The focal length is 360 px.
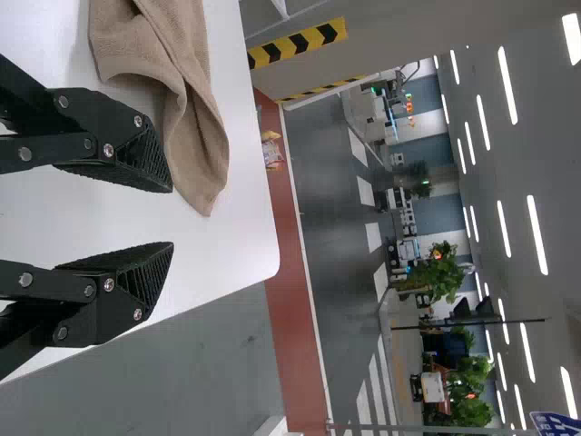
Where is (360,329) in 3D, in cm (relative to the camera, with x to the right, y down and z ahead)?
(89.2, 153.3, 481.5)

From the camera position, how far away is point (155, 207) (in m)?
0.352

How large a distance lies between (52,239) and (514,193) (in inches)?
299.75

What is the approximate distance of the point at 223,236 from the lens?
0.457 m

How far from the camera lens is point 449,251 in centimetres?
987.3

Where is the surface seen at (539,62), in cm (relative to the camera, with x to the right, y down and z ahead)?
(305.5, -192.1, 441.6)

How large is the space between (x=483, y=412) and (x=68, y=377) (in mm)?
10825

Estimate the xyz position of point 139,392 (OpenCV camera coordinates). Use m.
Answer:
(-0.558, 0.638, 1.274)

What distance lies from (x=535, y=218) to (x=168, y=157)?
6.408m

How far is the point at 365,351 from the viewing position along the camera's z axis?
15.795 ft

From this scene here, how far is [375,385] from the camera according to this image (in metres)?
5.010

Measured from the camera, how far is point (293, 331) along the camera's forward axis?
8.797ft

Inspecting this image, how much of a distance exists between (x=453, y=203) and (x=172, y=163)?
36.666 ft

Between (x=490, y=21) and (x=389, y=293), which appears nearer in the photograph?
(x=490, y=21)

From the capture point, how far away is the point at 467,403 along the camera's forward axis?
31.119ft

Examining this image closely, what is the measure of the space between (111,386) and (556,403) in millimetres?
7658

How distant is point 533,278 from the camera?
6229 millimetres

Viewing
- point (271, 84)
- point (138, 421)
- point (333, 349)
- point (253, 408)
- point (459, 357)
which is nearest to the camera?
point (138, 421)

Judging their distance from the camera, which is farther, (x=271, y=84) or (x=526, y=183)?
(x=526, y=183)

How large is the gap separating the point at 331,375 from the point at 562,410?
5119mm

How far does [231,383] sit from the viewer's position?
181.2 cm

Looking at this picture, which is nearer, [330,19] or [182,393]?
[182,393]

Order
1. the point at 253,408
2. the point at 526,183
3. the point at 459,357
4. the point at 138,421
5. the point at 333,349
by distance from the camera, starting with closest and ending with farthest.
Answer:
1. the point at 138,421
2. the point at 253,408
3. the point at 333,349
4. the point at 526,183
5. the point at 459,357
